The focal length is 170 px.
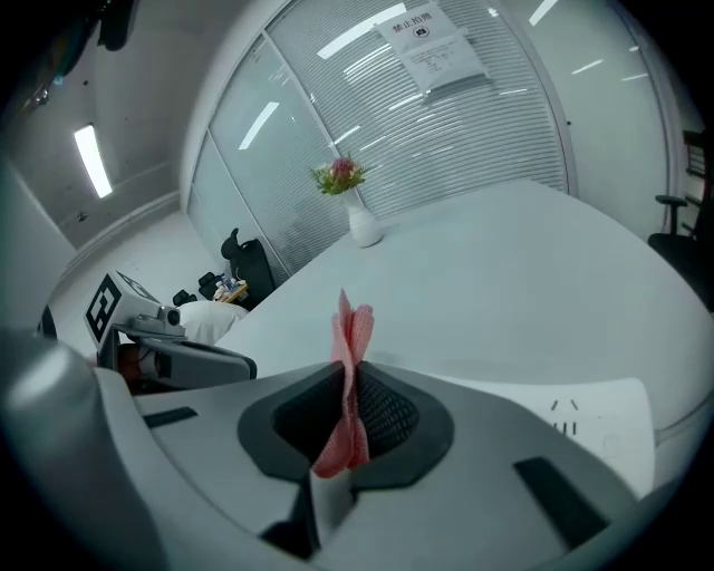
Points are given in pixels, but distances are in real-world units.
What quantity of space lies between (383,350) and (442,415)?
0.501 feet

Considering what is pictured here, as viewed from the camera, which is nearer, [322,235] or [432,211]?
[432,211]

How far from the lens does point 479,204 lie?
0.46m

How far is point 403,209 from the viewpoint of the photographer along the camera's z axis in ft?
2.87

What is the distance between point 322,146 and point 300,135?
0.20 metres

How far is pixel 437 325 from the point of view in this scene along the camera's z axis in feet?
0.62

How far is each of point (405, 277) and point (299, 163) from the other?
116.7cm

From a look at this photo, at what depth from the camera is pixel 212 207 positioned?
1874mm

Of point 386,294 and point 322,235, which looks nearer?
point 386,294

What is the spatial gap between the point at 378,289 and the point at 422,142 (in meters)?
0.81

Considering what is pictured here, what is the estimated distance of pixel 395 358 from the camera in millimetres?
181

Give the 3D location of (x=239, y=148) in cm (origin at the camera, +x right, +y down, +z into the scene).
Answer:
(-103.9, -120.5, 112.9)

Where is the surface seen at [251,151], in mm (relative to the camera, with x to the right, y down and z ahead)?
(-865, -1105, 1097)

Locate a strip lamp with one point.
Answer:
(92,157)

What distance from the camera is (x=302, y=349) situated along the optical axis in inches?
10.71

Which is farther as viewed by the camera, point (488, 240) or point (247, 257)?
point (247, 257)

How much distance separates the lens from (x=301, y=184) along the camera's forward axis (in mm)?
1108

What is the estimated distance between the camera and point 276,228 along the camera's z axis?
4.925 ft
